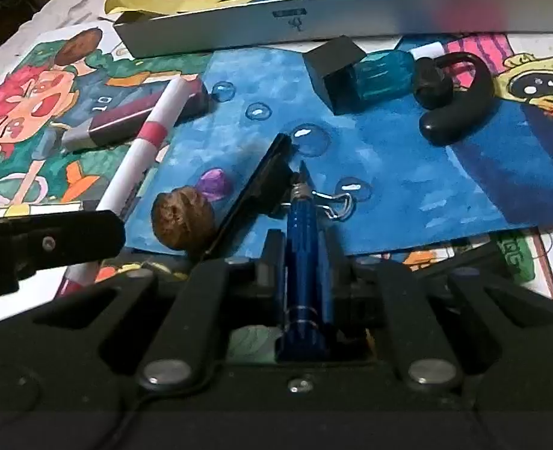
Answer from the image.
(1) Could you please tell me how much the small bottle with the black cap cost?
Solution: I'm afraid I can't tell the bottle's price from a photo.
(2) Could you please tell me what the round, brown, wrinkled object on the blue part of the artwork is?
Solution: A walnut
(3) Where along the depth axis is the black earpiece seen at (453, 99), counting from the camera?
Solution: 0.207 m
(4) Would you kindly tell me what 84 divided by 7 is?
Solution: It is 12
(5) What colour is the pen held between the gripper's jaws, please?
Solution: The pen between the jaws is dark blue.
